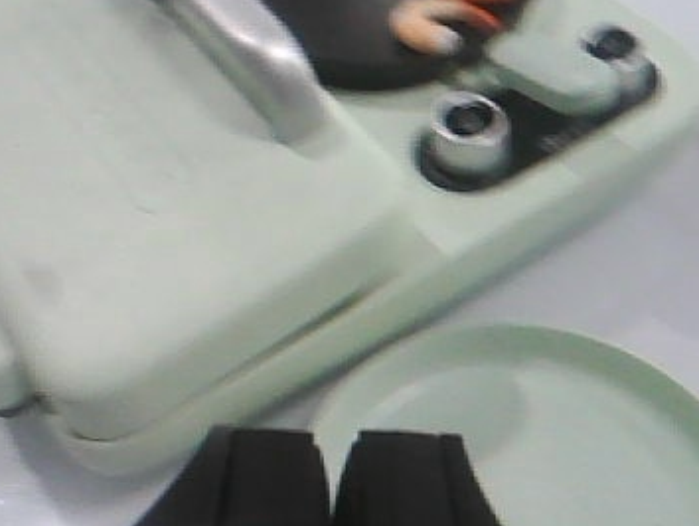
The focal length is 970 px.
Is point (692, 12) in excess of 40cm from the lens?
yes
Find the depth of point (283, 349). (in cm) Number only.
38.5
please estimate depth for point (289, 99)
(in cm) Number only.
37.9
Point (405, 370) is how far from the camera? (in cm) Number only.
42.5
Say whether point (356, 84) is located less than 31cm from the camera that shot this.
no
